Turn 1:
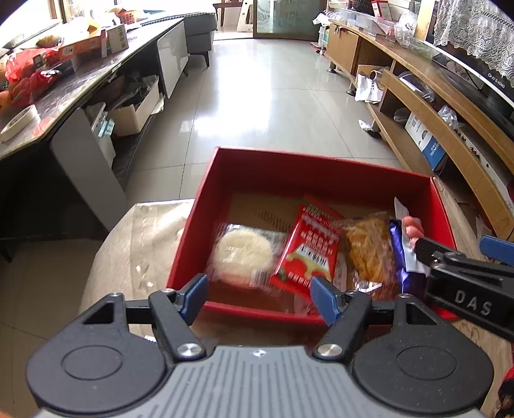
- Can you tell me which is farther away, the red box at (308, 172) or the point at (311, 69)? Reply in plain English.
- The point at (311, 69) sits farther back.
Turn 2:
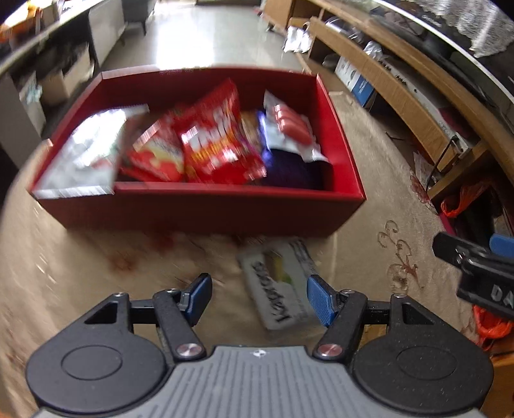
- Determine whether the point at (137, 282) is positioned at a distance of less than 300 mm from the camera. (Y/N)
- Y.
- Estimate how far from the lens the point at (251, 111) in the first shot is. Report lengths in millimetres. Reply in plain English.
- I'd say 931 mm.
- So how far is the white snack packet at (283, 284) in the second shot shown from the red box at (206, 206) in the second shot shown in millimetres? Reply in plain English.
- Looks like 82 mm.
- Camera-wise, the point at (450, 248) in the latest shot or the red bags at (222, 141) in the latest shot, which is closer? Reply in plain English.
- It looks like the point at (450, 248) in the latest shot is nearer.
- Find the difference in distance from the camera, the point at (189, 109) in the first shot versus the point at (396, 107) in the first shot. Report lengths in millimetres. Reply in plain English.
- By about 229 mm.
